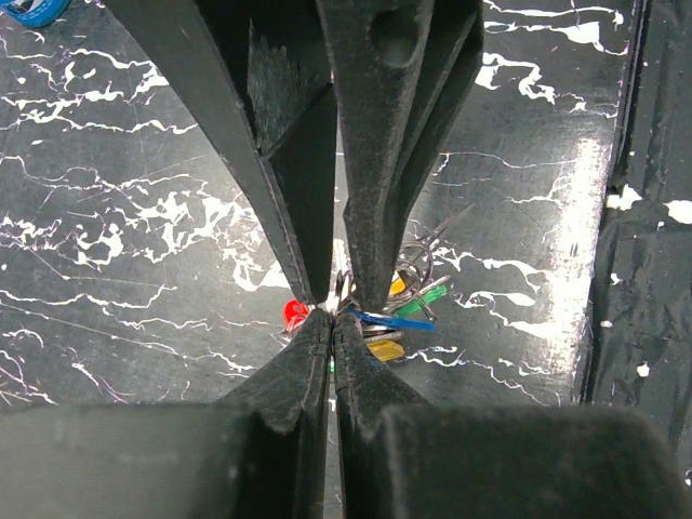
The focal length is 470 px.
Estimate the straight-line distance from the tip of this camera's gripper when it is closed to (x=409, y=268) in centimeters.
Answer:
14.0

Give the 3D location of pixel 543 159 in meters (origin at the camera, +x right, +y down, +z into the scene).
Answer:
(0.116, -0.059, 0.277)

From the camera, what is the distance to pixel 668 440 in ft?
0.806

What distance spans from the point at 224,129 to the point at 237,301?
8.86 inches

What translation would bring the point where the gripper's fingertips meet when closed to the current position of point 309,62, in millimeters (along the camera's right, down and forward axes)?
(-4, -67, -36)

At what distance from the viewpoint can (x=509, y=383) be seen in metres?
0.265

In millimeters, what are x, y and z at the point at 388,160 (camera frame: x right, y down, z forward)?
(8, -20, 93)

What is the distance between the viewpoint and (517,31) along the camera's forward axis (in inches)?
11.41

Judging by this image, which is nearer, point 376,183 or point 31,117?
point 376,183

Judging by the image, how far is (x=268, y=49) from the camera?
0.312 ft

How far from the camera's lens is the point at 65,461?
0.030m

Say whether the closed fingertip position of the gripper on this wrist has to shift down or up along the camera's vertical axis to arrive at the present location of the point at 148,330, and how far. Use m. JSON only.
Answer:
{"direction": "down", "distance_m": 0.030}

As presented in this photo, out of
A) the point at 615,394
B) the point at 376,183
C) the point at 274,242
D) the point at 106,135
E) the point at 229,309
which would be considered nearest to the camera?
the point at 376,183

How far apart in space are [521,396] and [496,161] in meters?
0.137

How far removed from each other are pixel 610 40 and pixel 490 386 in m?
0.215

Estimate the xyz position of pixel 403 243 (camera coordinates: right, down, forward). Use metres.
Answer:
(0.035, -0.009, 0.287)

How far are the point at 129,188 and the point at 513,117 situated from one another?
26.9cm

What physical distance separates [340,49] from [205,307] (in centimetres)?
26.3

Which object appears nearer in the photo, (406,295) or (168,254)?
(406,295)

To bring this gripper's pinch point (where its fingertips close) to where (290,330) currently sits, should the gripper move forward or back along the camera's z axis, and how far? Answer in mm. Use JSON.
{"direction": "forward", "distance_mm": 148}

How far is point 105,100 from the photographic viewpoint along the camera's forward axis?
0.357 metres

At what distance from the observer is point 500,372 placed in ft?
0.875

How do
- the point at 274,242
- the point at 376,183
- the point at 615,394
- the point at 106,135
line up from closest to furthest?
the point at 376,183 → the point at 274,242 → the point at 615,394 → the point at 106,135

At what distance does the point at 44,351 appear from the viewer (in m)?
0.340

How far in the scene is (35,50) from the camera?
381mm

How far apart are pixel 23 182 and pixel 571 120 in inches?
15.76

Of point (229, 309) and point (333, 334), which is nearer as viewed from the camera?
point (333, 334)
